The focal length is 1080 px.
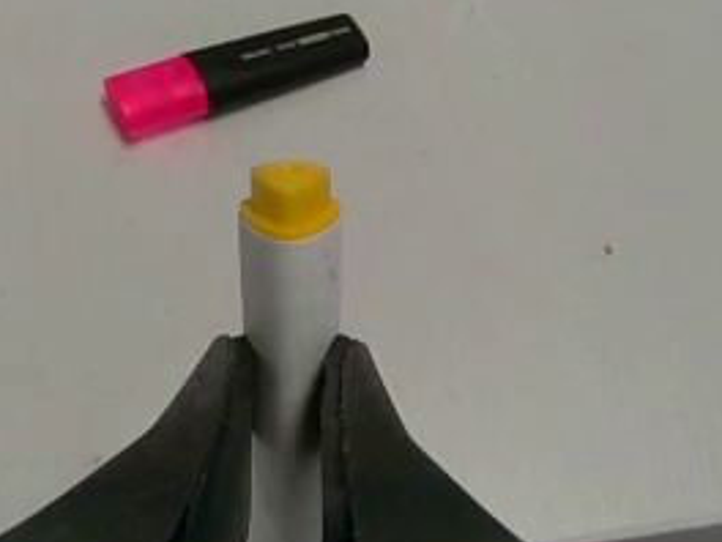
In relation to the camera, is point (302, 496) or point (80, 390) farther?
point (80, 390)

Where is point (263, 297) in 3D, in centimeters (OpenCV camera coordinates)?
(-1.3, 0.3, 14.0)

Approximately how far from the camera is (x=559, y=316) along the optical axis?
0.391m

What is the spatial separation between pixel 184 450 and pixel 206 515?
0.045 feet

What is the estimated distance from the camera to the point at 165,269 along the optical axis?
376 millimetres

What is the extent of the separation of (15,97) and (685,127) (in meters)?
0.271

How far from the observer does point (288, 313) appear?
14.0cm

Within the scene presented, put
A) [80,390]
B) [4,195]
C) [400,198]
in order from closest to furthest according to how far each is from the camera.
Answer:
[80,390] < [4,195] < [400,198]

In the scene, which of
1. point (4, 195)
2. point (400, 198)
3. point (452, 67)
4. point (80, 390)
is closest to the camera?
point (80, 390)

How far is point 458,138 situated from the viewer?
42.6 centimetres

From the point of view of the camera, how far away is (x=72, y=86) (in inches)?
16.19

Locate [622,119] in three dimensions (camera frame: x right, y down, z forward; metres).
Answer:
(0.108, -0.063, 0.446)

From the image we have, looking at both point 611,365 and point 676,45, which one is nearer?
point 611,365

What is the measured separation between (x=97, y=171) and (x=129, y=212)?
22 mm

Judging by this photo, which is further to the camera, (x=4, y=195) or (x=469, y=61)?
(x=469, y=61)

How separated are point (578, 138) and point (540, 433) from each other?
0.133 m

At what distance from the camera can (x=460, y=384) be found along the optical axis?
371 millimetres

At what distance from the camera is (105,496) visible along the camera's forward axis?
3.58 inches

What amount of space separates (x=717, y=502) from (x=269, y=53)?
23.1 centimetres

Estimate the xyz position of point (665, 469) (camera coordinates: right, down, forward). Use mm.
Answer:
(103, 67, 366)

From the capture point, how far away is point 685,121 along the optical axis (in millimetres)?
450

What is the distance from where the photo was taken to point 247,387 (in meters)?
0.128

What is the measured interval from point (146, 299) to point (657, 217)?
200 mm
